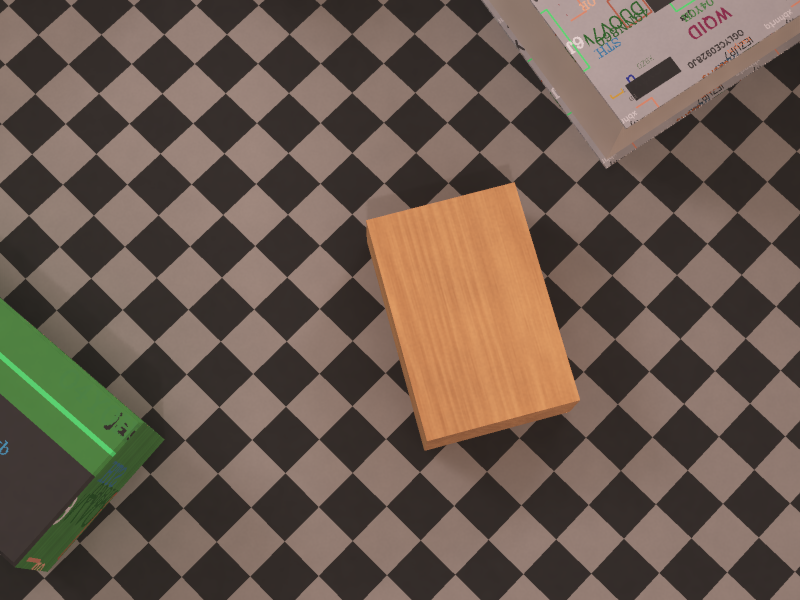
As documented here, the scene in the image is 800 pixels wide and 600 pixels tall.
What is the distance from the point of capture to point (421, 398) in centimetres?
35.9

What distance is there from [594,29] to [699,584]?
15.1 centimetres

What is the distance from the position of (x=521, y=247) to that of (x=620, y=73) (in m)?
0.053

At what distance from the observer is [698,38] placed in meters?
0.369

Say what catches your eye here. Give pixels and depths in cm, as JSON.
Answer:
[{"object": "block", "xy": [470, 316], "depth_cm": 36.5}]

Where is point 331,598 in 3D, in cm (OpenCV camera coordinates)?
(-1.8, 7.9, 36.9)

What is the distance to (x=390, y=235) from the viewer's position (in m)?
0.369

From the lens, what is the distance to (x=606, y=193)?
395mm

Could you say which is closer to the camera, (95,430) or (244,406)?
(95,430)

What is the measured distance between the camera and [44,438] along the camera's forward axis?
0.341 m

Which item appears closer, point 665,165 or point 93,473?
point 93,473

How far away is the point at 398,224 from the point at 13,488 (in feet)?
0.390

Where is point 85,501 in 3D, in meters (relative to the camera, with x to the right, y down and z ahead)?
(-0.079, 0.051, 0.349)

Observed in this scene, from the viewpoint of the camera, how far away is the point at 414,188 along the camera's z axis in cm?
39.4

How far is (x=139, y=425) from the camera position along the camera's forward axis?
1.125ft

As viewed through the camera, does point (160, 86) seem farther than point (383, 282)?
Yes

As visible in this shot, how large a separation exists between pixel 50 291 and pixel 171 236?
37 millimetres

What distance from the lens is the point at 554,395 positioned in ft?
1.182
